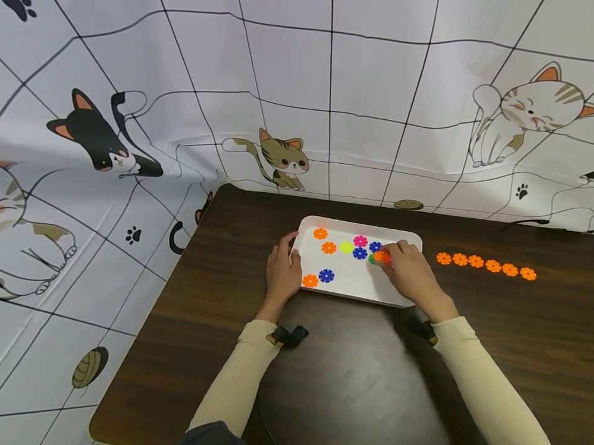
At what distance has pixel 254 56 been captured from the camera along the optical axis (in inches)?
16.84

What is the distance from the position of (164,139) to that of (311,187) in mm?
295

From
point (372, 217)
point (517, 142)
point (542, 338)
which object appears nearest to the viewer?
point (517, 142)

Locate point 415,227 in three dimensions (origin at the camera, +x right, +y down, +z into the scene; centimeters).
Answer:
(29.2, 1.4, 70.8)

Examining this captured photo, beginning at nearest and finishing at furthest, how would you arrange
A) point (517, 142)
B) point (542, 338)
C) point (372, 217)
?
point (517, 142)
point (542, 338)
point (372, 217)

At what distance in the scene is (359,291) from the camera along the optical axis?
598mm

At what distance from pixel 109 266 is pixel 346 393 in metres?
0.443

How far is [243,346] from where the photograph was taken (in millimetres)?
470

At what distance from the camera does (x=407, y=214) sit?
717mm

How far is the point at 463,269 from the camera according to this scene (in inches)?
24.38

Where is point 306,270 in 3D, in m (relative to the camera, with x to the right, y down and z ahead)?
(0.022, 0.114, 0.638)

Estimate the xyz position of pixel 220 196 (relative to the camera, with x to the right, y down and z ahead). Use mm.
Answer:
(-189, -72, 772)

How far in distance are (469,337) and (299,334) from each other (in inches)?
11.05

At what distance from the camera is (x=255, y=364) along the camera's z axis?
18.13 inches

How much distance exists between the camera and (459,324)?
0.420 m

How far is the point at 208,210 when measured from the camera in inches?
29.57

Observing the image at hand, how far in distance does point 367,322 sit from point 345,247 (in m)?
0.185

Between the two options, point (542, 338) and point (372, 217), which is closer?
point (542, 338)

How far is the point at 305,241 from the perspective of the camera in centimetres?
68.1

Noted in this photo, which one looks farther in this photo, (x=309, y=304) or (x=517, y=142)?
(x=309, y=304)

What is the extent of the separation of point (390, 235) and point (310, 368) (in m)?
0.344

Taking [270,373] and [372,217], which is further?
[372,217]

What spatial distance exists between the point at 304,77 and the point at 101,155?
28.6 centimetres
